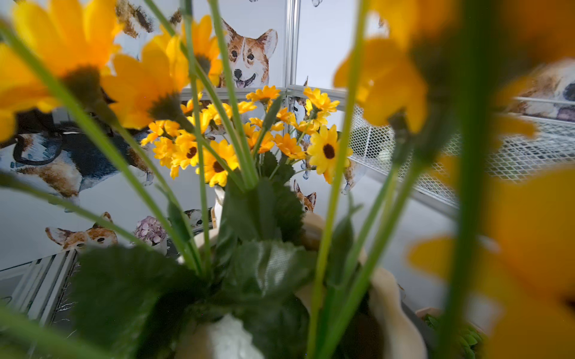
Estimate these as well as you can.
Prompt: Estimate the real-world distance between the surface at <238, 72> and the surface at <326, 145>. Answer in centimetres.
Response: 58.6 cm.

Prompt: From the surface at <58, 280>, how far is the surface at <68, 259>, in centimetres?
Response: 7.0 cm.

Prompt: i need the depth for the surface at <279, 74>
Answer in centimetres.
Response: 70.7 cm.

Prompt: From the camera, how far is the surface at <68, 259>, in centimetres?
Response: 58.2 cm.

Prompt: From this vantage point, how far off is the surface at <445, 146>, in centimetres?
Response: 6.3 cm.

Prompt: Checking: how far is the surface at <58, 280> from my camera right now, in centimetres?
Response: 52.7 cm.

Prompt: Okay, how far behind the surface at <326, 145> does the surface at <238, 72> sit, in centimetres?
Response: 47.5 cm.

